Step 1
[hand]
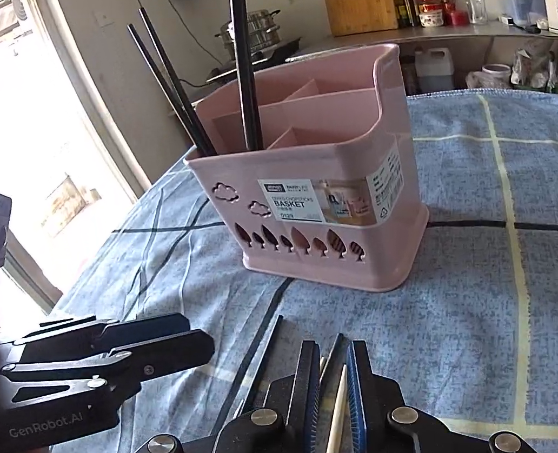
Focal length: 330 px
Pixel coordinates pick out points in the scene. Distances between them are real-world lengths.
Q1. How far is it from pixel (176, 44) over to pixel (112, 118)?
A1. 0.519 metres

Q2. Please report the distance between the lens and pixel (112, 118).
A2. 1.238 metres

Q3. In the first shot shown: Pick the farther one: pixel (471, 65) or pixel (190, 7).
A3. pixel (190, 7)

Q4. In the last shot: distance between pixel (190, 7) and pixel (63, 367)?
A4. 1.885 metres

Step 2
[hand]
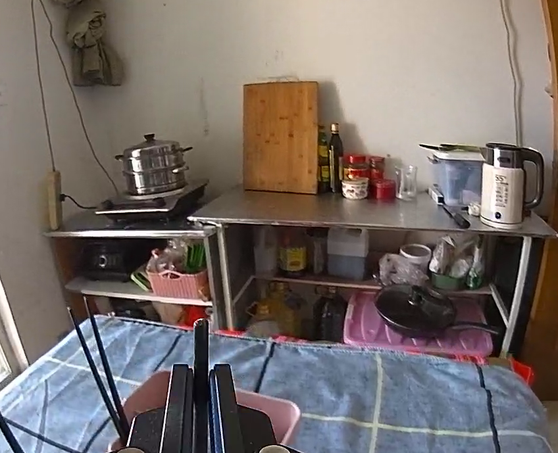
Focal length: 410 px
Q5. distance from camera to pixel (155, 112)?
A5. 1.719 metres

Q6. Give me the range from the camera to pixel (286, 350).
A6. 0.609 metres

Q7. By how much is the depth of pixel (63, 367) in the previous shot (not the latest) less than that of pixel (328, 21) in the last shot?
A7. 1.343 metres

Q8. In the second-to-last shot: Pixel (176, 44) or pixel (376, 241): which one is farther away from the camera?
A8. pixel (176, 44)

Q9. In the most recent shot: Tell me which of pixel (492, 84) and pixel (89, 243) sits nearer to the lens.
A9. pixel (492, 84)

